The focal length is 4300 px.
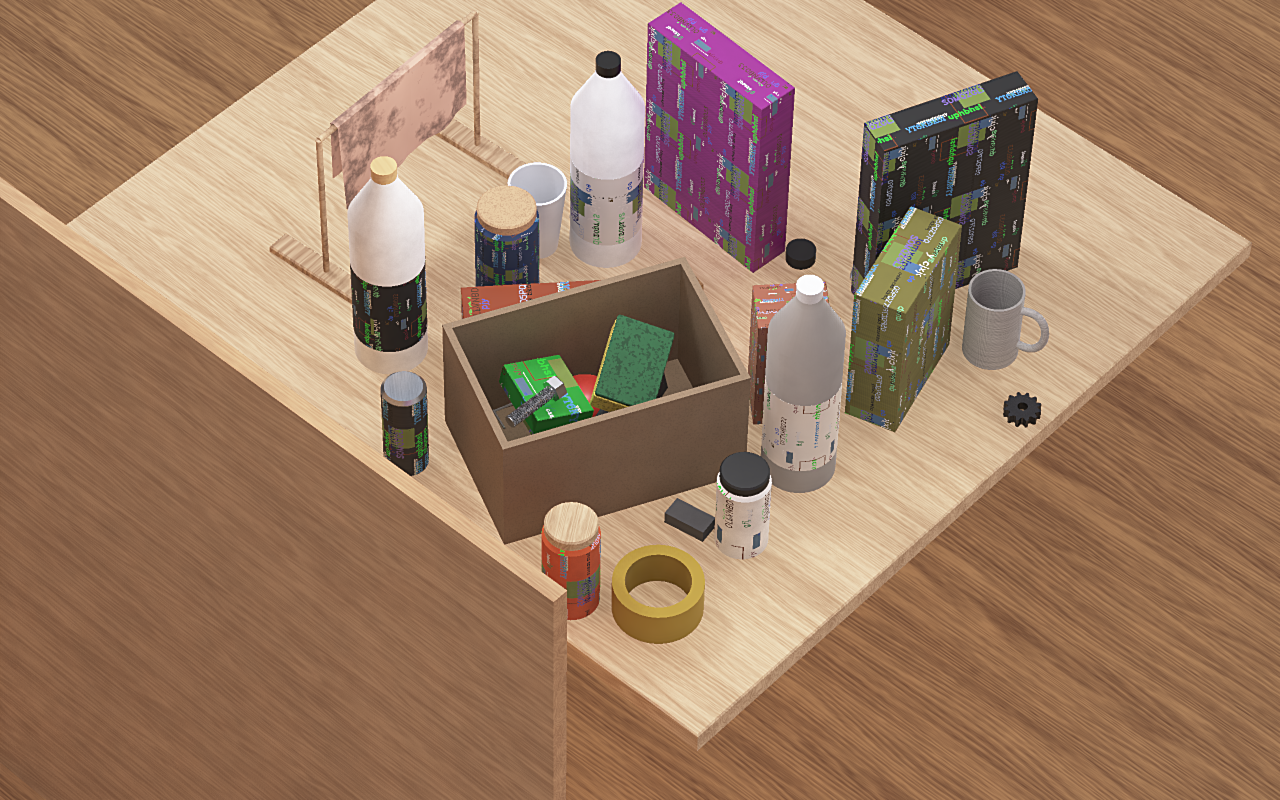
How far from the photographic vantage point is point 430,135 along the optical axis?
5.203m

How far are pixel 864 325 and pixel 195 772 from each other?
3.212 ft

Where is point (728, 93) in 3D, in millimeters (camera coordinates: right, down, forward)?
(104, -359, 5035)

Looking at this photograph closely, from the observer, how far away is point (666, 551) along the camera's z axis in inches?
191.56

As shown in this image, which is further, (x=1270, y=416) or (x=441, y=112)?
(x=1270, y=416)

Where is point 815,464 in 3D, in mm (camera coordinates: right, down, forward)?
(202, 74, 4953)

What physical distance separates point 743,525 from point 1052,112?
1709 mm

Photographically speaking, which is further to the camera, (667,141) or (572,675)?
(572,675)

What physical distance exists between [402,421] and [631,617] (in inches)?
13.96

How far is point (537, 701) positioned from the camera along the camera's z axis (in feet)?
14.495

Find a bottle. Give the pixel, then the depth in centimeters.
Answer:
(388,272), 496.1 centimeters

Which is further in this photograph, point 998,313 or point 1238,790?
point 1238,790

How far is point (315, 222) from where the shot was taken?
5.255 m

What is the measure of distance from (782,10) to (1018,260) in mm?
523

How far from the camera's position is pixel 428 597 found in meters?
4.455

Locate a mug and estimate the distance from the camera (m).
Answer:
(997, 320), 5.049 m

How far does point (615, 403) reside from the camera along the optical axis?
4.907 metres

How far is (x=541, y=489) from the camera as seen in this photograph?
4880 millimetres

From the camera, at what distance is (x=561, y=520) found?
187.92 inches
